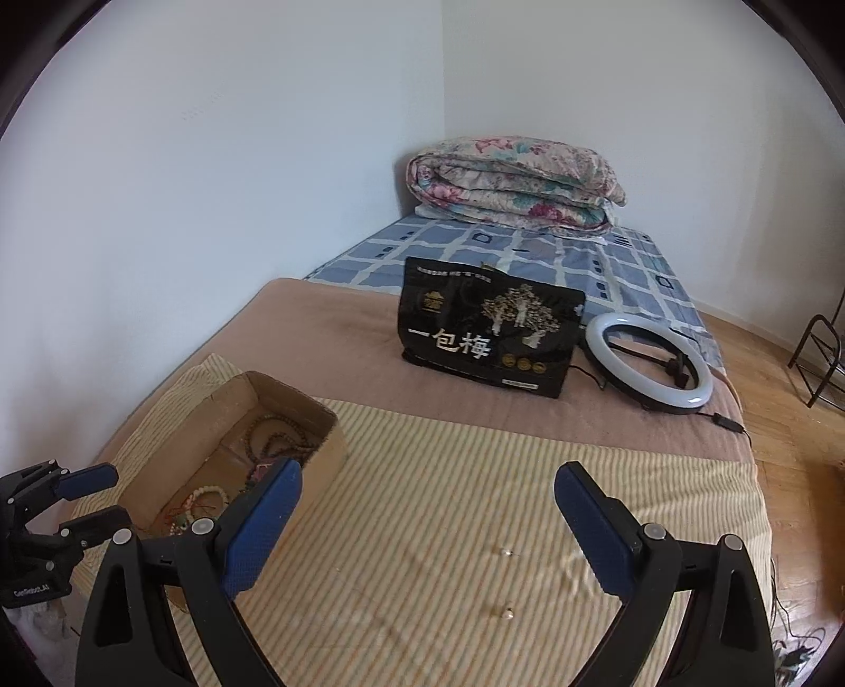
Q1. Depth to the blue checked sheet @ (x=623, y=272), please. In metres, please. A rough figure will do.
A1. That's 0.78 m.

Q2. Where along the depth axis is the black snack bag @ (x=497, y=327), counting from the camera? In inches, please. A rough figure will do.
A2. Approximately 16 in.

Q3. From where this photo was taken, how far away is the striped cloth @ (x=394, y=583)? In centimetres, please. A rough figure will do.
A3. Looks like 24 cm.

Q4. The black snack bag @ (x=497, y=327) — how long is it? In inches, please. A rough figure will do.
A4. I'd guess 9 in.

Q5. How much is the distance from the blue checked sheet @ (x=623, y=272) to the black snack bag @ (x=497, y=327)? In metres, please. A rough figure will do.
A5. Somewhere around 0.64 m.

